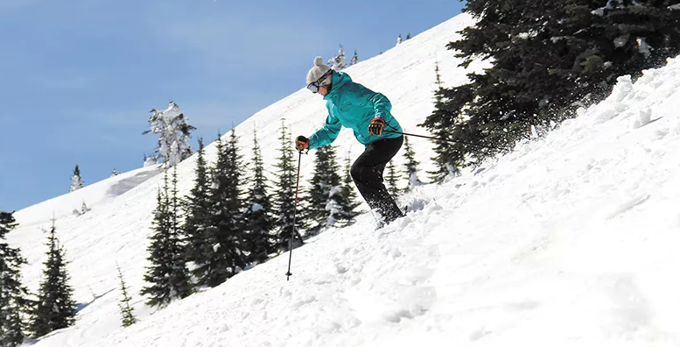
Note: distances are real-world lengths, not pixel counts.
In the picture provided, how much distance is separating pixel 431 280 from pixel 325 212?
36.2 m

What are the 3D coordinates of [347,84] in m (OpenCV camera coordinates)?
(0.11, -1.25, 9.00)

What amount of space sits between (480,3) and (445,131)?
305 cm

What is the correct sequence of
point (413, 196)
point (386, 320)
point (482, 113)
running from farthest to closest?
1. point (482, 113)
2. point (413, 196)
3. point (386, 320)

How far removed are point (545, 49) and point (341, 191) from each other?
95.3ft

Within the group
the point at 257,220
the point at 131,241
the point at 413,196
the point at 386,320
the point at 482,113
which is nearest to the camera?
the point at 386,320

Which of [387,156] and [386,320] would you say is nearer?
[386,320]

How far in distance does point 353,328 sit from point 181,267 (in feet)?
114

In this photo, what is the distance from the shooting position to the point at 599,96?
12.3 m

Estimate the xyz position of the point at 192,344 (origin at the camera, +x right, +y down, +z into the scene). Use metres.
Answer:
(-1.99, 2.30, 8.60)

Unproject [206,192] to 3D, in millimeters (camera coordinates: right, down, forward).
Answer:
(-8927, 1263, 42697)

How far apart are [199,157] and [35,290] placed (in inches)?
1608

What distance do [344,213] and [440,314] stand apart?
3643 centimetres

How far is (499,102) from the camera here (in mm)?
14578

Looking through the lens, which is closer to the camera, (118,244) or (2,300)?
(2,300)

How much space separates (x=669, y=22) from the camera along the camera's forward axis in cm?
1233

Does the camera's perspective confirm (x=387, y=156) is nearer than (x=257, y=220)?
Yes

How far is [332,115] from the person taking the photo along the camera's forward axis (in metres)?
9.32

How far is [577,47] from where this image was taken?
12958 mm

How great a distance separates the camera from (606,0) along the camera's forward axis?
13.2 meters

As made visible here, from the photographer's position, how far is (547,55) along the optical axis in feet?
44.1

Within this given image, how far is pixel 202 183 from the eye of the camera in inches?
1571

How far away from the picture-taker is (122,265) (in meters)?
66.8
